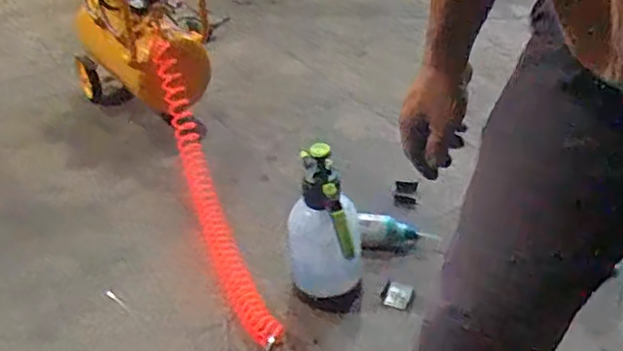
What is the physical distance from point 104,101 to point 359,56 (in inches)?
37.95

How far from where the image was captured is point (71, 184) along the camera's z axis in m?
1.778

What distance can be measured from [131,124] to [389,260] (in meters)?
0.938

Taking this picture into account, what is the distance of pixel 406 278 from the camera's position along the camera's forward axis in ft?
4.242

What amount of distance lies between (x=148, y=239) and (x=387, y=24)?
1.360 meters

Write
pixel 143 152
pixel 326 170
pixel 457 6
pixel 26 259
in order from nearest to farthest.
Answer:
pixel 457 6
pixel 326 170
pixel 26 259
pixel 143 152

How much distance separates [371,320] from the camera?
121.2cm

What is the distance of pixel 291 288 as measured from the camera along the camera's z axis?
1273mm

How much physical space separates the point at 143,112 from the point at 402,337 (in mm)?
1091

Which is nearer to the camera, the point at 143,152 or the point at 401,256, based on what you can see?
the point at 401,256

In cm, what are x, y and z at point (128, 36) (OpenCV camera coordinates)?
(-46.7, -35.6, 161.1)

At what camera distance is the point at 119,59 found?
195.1 cm

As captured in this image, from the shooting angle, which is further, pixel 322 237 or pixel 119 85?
pixel 119 85

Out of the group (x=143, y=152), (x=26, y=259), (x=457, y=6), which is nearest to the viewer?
(x=457, y=6)

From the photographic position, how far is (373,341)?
46.11 inches

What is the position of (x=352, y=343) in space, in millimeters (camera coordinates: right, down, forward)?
(77, 315, 1174)

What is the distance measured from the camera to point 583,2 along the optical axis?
0.478 m

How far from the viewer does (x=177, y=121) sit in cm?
160.6

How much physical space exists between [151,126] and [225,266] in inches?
27.72

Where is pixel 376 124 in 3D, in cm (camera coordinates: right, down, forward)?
(22.2, -17.2, 215.1)

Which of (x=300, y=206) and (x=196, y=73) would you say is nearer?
(x=300, y=206)

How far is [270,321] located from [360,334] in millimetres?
172

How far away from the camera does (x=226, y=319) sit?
1.201 meters
